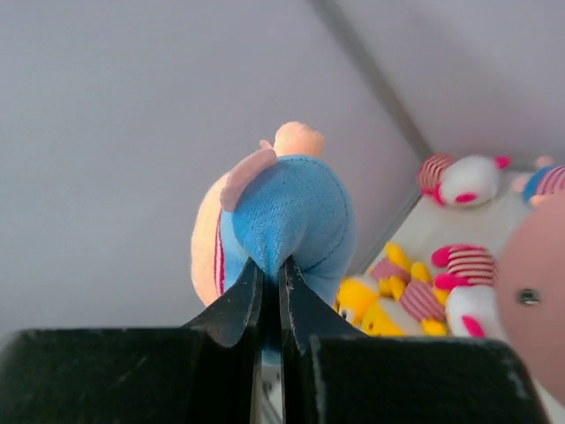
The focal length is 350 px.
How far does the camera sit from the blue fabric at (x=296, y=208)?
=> Its depth is about 13.5 centimetres.
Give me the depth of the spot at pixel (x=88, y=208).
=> Its depth is about 61.7 centimetres.
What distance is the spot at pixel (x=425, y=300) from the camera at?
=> Its depth is about 58.8 centimetres.
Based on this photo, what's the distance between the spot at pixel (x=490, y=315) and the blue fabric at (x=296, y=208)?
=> approx 44.5 centimetres
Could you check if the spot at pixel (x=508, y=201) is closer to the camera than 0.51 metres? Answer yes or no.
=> No
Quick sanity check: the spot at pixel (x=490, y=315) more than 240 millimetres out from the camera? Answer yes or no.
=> Yes
